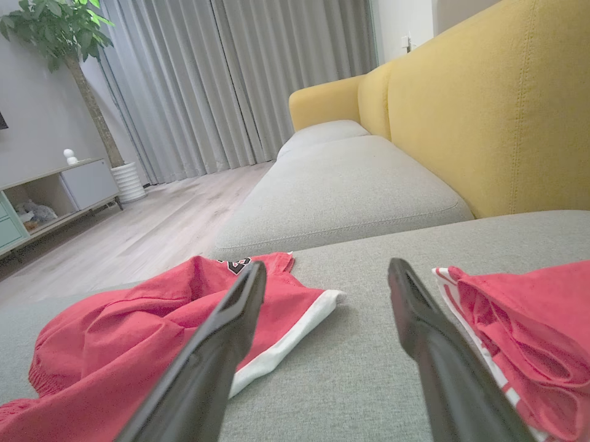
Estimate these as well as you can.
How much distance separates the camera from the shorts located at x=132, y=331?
The range from the camera to the shorts located at x=132, y=331 is 223 mm.
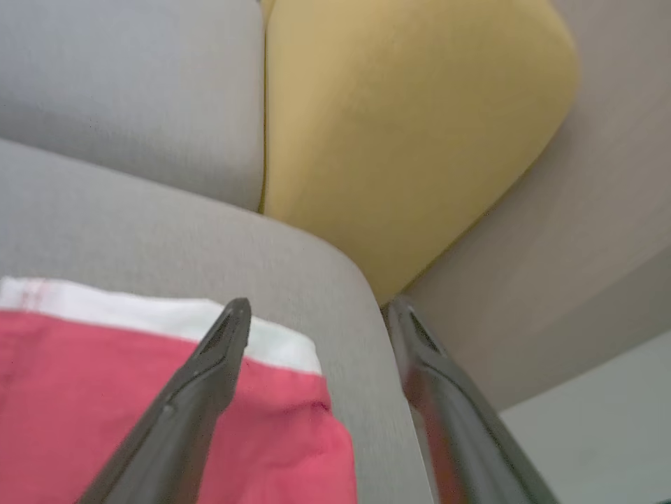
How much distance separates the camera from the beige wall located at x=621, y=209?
The range from the camera to the beige wall located at x=621, y=209 is 409 mm.
